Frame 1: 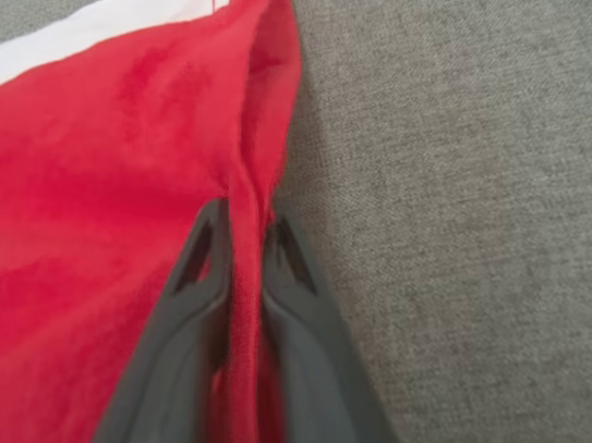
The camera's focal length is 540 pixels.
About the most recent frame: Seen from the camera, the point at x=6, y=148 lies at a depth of 13 cm.
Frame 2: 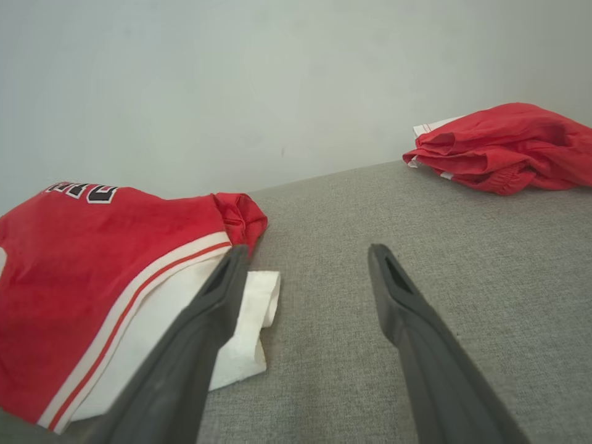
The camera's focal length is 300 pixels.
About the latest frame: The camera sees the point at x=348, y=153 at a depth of 52 cm.
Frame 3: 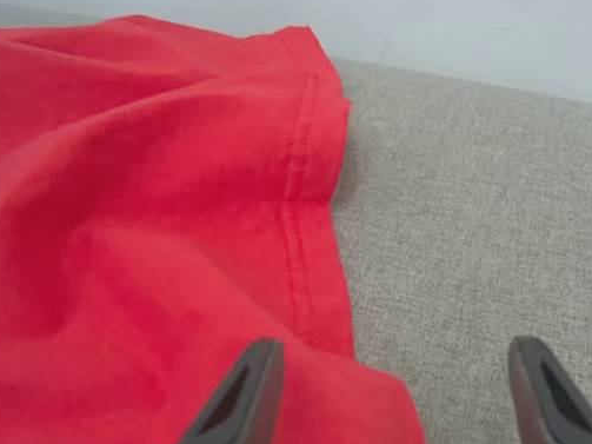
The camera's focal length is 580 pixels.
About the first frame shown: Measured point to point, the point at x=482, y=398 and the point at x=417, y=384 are 1 cm apart.
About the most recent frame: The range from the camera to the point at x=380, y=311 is 16 cm.
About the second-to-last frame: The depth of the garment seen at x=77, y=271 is 20 cm.
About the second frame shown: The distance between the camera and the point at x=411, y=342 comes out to 7 cm.
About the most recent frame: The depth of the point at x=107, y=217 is 19 cm.
